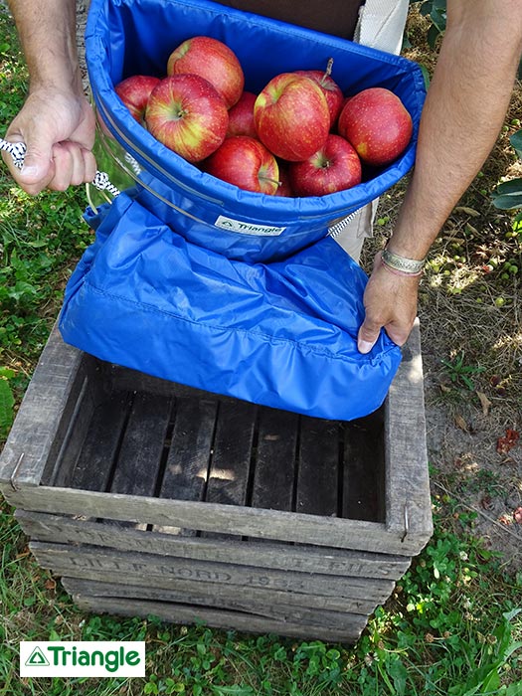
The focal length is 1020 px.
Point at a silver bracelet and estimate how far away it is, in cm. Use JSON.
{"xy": [402, 262], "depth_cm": 119.5}
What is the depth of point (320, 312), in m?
1.190
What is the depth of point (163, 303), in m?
1.127
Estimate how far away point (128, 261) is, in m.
1.123
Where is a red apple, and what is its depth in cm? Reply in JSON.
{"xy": [187, 116], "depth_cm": 108.2}
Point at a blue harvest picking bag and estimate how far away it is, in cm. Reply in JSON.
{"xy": [226, 317], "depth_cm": 114.4}
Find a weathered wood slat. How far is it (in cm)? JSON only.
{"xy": [222, 519], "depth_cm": 120.5}
